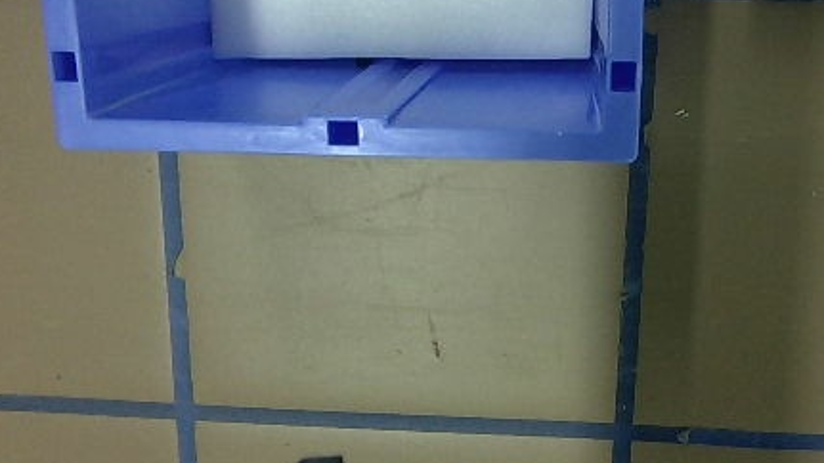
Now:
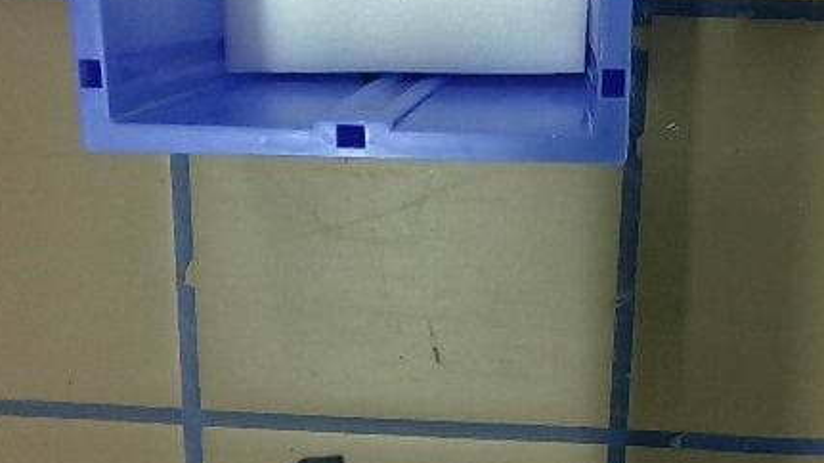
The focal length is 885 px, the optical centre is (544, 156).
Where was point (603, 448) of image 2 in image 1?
[608, 444]
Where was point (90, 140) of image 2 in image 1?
[66, 138]
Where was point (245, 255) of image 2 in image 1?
[237, 247]
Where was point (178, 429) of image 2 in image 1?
[171, 424]
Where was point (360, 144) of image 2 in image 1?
[353, 141]
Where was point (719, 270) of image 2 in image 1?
[729, 263]
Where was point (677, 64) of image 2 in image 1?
[687, 48]
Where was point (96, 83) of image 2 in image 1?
[71, 76]
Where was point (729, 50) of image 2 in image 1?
[742, 34]
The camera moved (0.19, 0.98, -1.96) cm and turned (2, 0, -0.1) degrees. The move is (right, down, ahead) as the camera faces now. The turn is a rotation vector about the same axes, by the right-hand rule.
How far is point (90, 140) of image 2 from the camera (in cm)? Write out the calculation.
In image 1: (66, 138)
Lens distortion: small
Corrected for the turn = (66, 138) rotated by (-2, 0, 0.1) degrees = (66, 168)
Parallax in y = 168 - 140 = 28 px
Pixels from centre = 168 - 156 = 12 px
Depth = (focal length * move down - pixels from centre * move ahead) / parallax = (885 * 0.98 - 12 * (-1.96)) / 28 = (867.3 - (-23.52)) / 28 = 890.82 / 28 = 31.8 cm
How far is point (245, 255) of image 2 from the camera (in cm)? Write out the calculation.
In image 1: (237, 247)
Lens distortion: small
Corrected for the turn = (237, 247) rotated by (-2, 0, 0.1) degrees = (236, 278)
Parallax in y = 278 - 255 = 23 px
Pixels from centre = 278 - 156 = 122 px
Depth = (focal length * move down - pixels from centre * move ahead) / parallax = (885 * 0.98 - 122 * (-1.96)) / 23 = (867.3 - (-239.12)) / 23 = 1106.42 / 23 = 48.1 cm
